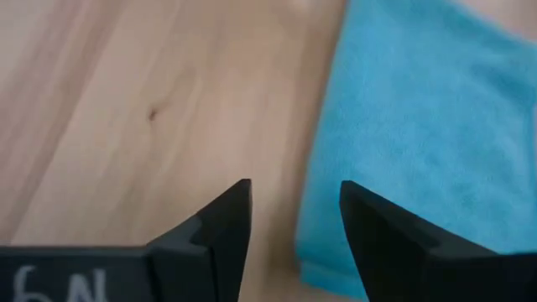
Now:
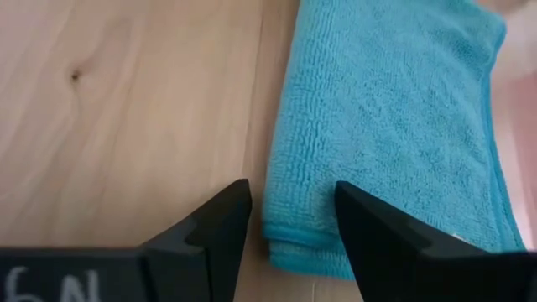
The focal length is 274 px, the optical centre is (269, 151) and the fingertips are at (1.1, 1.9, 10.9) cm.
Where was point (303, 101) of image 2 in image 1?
[336, 135]
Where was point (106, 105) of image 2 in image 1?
[174, 138]
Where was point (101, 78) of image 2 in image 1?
[172, 116]
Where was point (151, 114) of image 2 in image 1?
[207, 146]
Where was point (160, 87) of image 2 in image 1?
[215, 126]
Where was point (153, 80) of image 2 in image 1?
[210, 121]
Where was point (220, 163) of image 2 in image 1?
[261, 186]
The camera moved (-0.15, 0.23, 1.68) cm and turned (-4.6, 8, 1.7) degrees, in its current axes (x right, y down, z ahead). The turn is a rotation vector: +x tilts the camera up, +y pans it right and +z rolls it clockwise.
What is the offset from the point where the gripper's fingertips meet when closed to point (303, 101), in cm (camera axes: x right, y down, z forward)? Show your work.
Same point in image 1: (336, 135)
Lens distortion: small, but the point shifts too little to triangulate reliably
Estimated depth: about 11.9 cm
Right of the camera = (x - centre x) * depth / focal length = (303 - 269) * 11.9 / 274 = 1.5 cm
Down from the camera = (y - centre y) * depth / focal length = (101 - 151) * 11.9 / 274 = -2.2 cm
From the fingertips = (right, down, depth) - fingertips = (1.5, -2.2, 11.9) - (1.1, 1.9, 10.9) = (0.4, -4.1, 1.0) cm
Between the fingers? no
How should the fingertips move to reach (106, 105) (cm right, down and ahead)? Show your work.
Same point in image 1: (174, 138)
Lens distortion: small
With the camera's turn undone = (174, 138) rotated by (4.6, -8, -1.7) degrees = (127, 118)
Parallax in x = 127 - 106 = 21 px
Pixels from centre = 127 - 269 = -142 px
Depth = (focal length * move right - pixels from centre * move ahead) / parallax = (274 * (-0.15) - (-142) * 1.68) / 21 = (-41.1 - (-238.56)) / 21 = 197.46 / 21 = 9.4 cm
Right of the camera = (x - centre x) * depth / focal length = (106 - 269) * 9.4 / 274 = -5.6 cm
Down from the camera = (y - centre y) * depth / focal length = (105 - 151) * 9.4 / 274 = -1.6 cm
From the fingertips = (right, down, depth) - fingertips = (-5.6, -1.6, 9.4) - (1.1, 1.9, 10.9) = (-6.7, -3.5, -1.5) cm
Between the fingers? no
